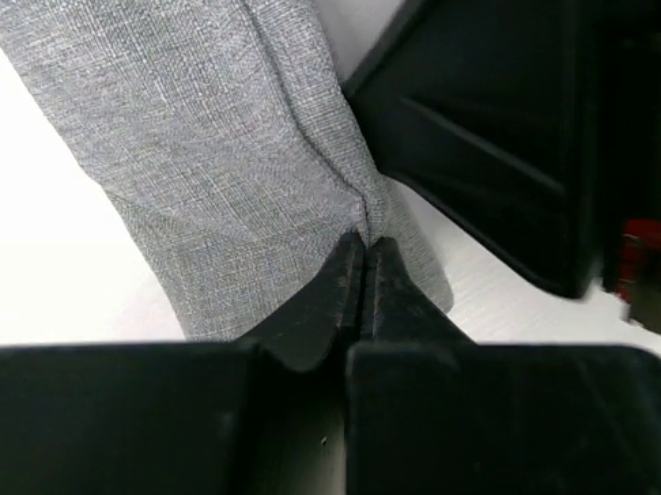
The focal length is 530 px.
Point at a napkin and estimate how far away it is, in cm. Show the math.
Pixel: (199, 57)
Edges: (67, 142), (319, 28)
Size in the image = √((319 − 67)² + (142 − 28)²) = 277 px
Real size ≈ 7.5 cm
Distance = focal length × real size ÷ size in the image = 530 × 7.5 ÷ 277 = 14.4 cm
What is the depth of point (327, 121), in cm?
14.0
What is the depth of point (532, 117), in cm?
9.0
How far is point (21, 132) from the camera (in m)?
0.162
